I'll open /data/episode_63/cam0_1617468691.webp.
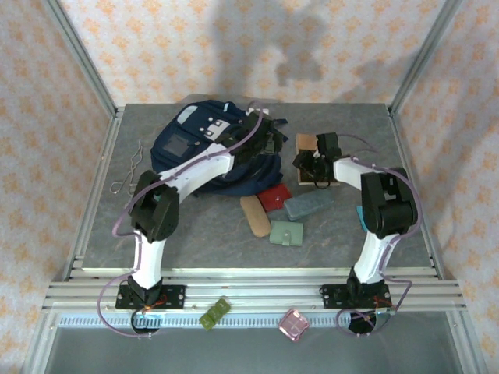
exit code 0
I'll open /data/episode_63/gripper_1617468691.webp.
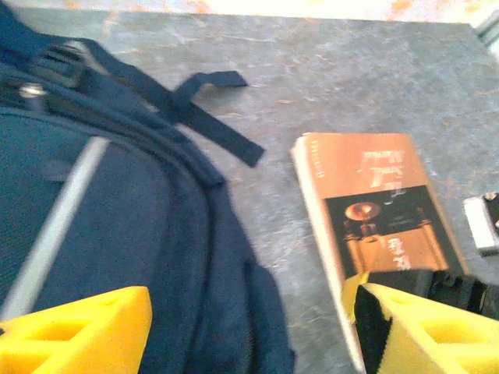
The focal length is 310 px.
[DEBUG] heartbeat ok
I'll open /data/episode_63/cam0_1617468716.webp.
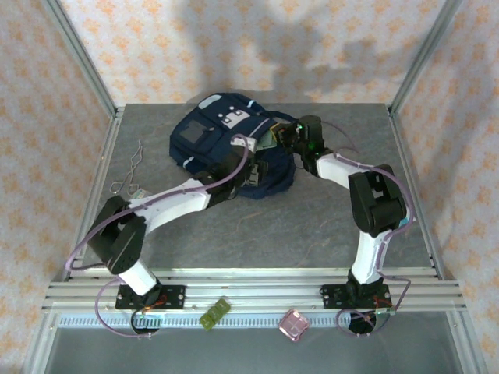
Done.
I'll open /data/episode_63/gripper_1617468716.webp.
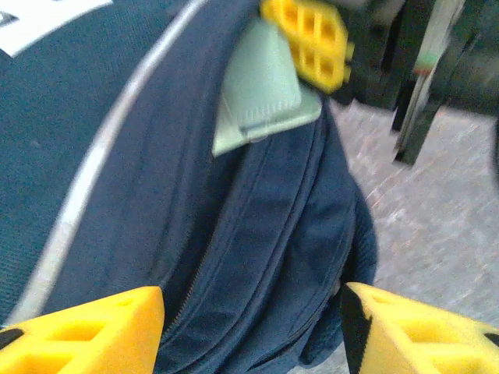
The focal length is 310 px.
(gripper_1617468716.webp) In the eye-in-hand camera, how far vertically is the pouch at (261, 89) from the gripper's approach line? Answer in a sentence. Go 0.049m up.
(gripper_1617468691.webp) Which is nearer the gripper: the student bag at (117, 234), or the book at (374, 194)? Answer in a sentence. Pretty sure it's the student bag.
